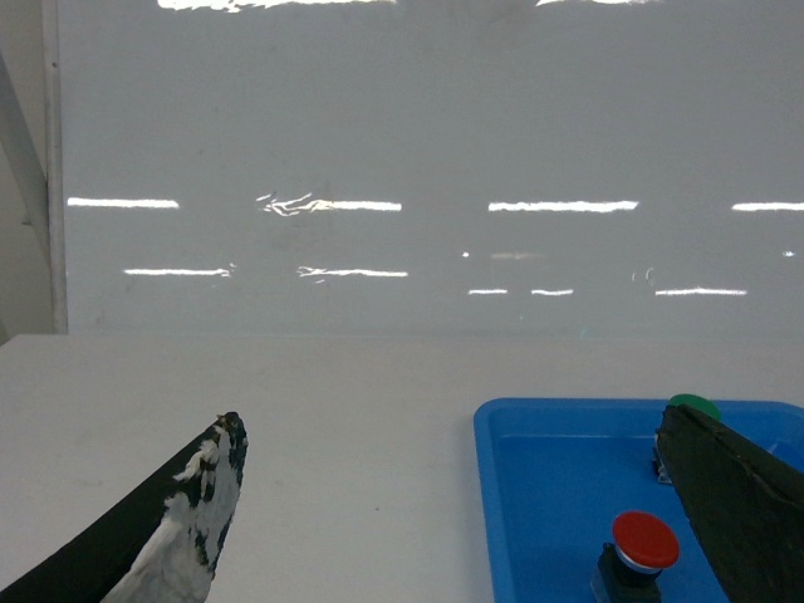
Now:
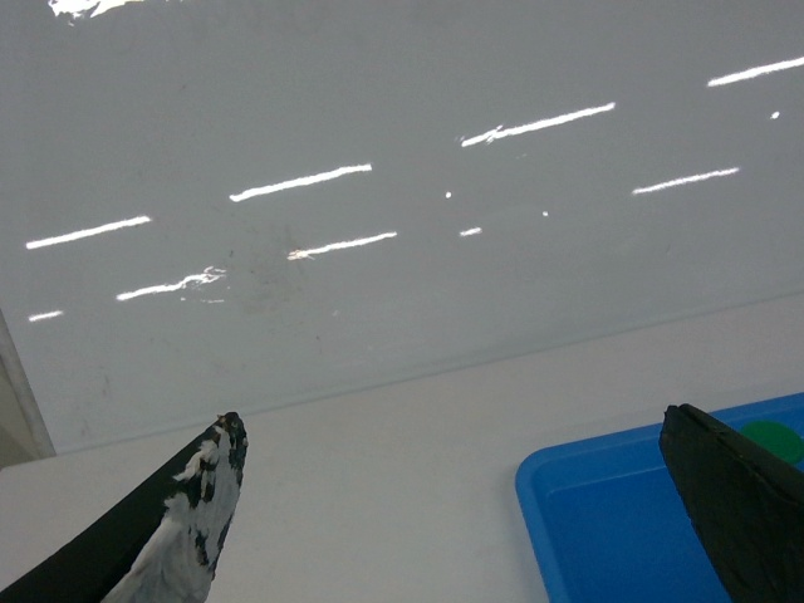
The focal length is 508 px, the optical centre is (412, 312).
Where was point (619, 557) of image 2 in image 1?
[548, 489]
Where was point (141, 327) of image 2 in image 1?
[178, 239]
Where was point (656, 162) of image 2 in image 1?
[651, 202]
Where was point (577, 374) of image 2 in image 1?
[546, 363]
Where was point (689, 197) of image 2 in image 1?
[673, 238]
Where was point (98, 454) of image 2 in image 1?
[108, 341]
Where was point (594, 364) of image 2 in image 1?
[563, 359]
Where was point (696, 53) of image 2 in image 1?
[700, 120]
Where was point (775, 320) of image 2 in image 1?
[726, 357]
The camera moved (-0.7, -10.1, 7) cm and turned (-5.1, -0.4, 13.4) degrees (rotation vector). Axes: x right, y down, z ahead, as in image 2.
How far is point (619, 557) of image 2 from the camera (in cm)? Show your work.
Same point in image 1: (548, 489)
Lens distortion: small
With the camera's turn undone = (548, 489) rotated by (5.1, 0.4, -13.4) degrees = (580, 405)
Parallax in y = 405 - 557 = -152 px
Pixels from centre = 405 - 312 = 93 px
Depth = (focal length · move down - pixels from centre · move ahead) / parallax = (508 · (-10.1) - 93 · 7) / (-152) = (-5130.8 - 651) / (-152) = -5781.8 / (-152) = 38.0 cm
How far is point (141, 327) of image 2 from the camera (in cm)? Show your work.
Same point in image 1: (178, 239)
Lens distortion: small
With the camera's turn undone = (178, 239) rotated by (5.1, 0.4, -13.4) degrees = (164, 250)
Parallax in y = 250 - 327 = -77 px
Pixels from centre = 250 - 312 = -62 px
Depth = (focal length · move down - pixels from centre · move ahead) / parallax = (508 · (-10.1) - (-62) · 7) / (-77) = (-5130.8 - (-434)) / (-77) = -4696.8 / (-77) = 61.0 cm
